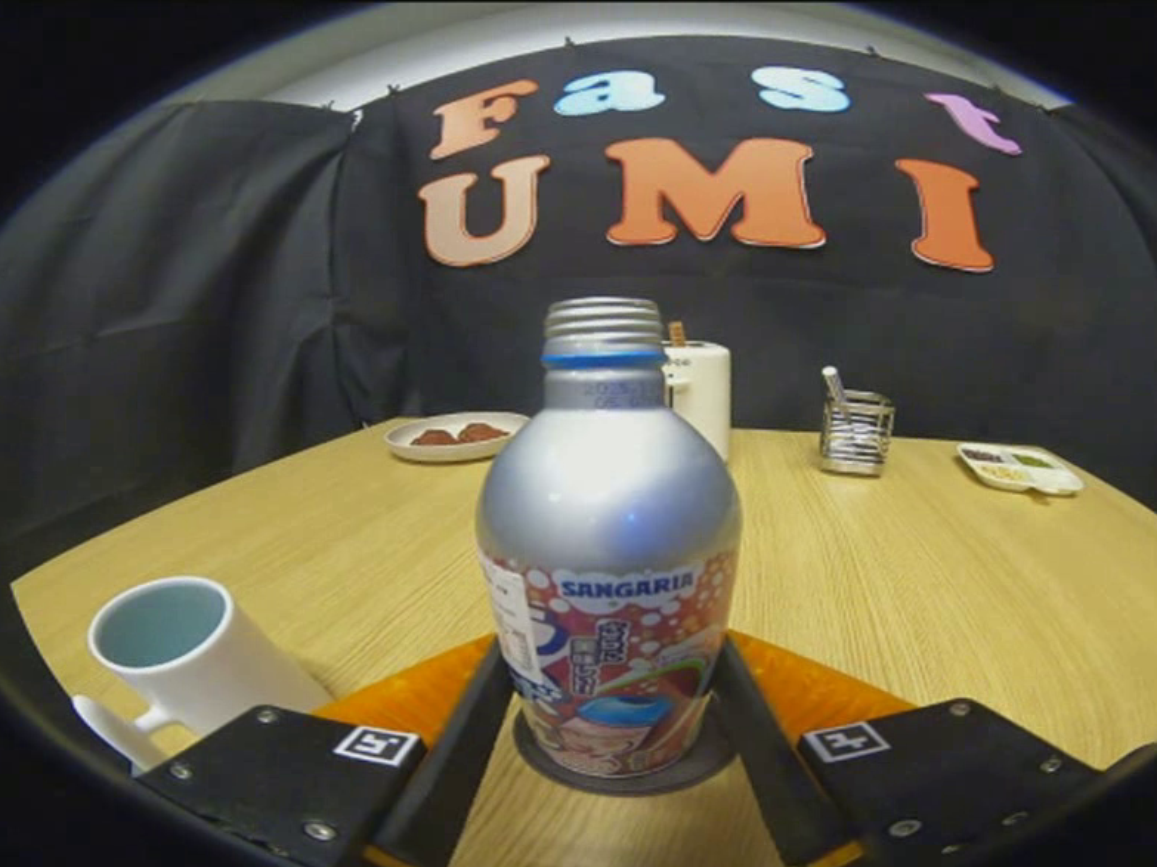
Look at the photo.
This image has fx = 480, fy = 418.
The range from the camera to the white cup seen at (701, 361) is 53.3 cm.
The camera sees the bottle at a depth of 9.8 cm.
Edge to edge, the bottle spans 6.2 cm.
A string stretched from the bottle seen at (609, 519) to the small plate seen at (426, 452) would measure 57.7 cm.
